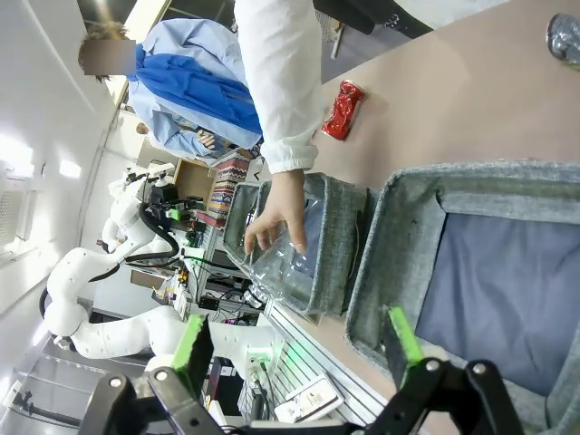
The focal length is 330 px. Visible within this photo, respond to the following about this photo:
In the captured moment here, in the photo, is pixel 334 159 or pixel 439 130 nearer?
pixel 439 130

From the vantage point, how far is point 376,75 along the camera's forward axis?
0.610 metres

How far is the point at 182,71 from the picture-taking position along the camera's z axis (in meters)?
1.096

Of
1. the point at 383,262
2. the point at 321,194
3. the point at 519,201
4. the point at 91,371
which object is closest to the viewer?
the point at 519,201

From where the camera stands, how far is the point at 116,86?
15.932 ft

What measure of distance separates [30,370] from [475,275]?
4.816 meters

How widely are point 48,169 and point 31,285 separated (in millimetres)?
1451

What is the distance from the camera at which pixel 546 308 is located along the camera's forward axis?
23.1cm

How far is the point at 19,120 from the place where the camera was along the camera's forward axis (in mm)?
2084

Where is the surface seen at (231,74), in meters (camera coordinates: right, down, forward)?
(-0.224, -0.567, 1.140)

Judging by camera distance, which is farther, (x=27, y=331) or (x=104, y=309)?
(x=104, y=309)

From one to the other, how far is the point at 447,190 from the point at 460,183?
33 mm

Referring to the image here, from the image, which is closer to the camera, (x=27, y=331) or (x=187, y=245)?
(x=187, y=245)

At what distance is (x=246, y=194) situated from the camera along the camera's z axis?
3.516 feet

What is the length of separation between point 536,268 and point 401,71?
432 mm

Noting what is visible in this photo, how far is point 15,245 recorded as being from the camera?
2.547m

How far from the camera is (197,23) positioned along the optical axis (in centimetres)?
108.3

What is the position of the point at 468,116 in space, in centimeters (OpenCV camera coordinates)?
(23.9, -14.4, 37.7)

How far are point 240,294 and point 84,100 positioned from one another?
3.474m

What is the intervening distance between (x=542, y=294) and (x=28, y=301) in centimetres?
458.3

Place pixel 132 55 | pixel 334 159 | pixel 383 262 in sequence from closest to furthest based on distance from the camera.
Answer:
pixel 383 262 < pixel 334 159 < pixel 132 55

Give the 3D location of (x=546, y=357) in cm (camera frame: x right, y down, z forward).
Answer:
(23.5, 12.3, 21.6)

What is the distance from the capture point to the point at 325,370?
74.8 centimetres
